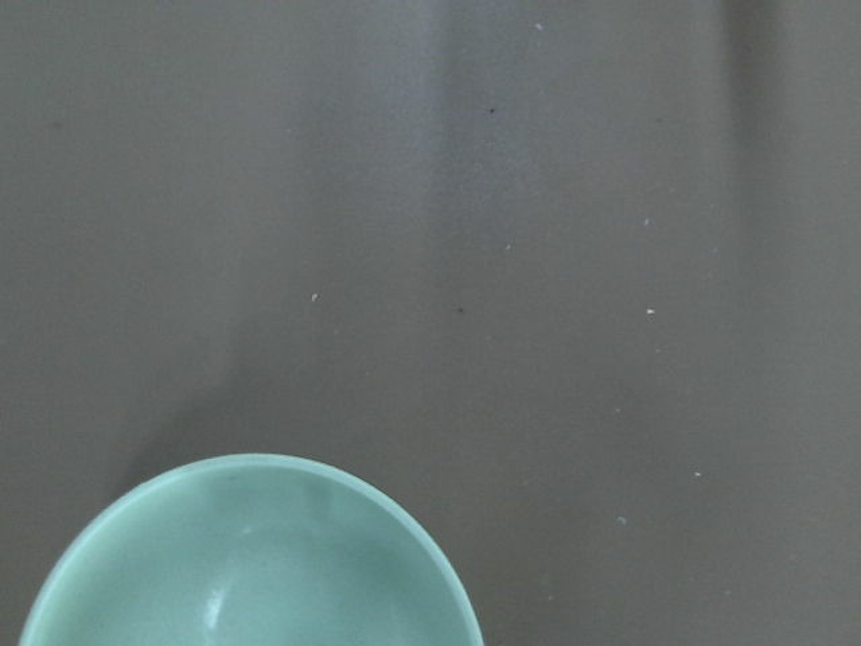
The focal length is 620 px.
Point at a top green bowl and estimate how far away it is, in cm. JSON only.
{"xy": [261, 551], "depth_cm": 22.6}
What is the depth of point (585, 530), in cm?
23.5
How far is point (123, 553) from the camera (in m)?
0.19
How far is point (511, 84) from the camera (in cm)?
26.4
